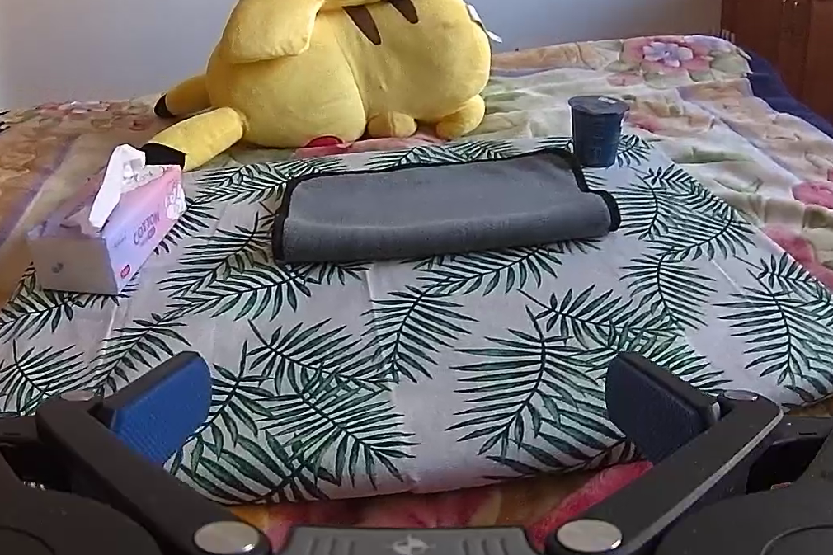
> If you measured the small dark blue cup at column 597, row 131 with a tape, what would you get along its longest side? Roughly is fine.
About 76 millimetres
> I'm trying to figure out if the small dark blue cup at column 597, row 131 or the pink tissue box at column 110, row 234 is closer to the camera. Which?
The pink tissue box
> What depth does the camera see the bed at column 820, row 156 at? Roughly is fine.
About 692 millimetres
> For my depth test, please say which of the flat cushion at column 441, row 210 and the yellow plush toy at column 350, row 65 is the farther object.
The yellow plush toy
